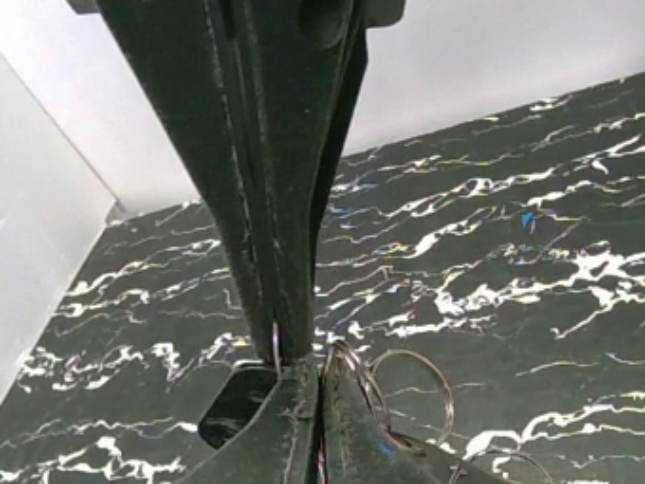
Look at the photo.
1. i need the depth for the point at column 469, row 262
Answer in centimeters. Number only.
61.5
2. What's the depth to the point at column 61, row 393 (centimeters)? Number only.
74.2
3. Depth-wise, the point at column 61, row 198 or the point at column 399, row 78: which comes first?
point at column 399, row 78
4. Compared with the point at column 143, row 308, is the point at column 530, row 454 closer to the camera? Reply YES or NO.
YES
5. How far into the scene is the point at column 57, row 302, counting from the camera (centimeters)? Number only.
89.0
6. How much is the distance from the point at column 469, row 262 to the point at column 399, row 78 (centimeters)? Number only.
26.3
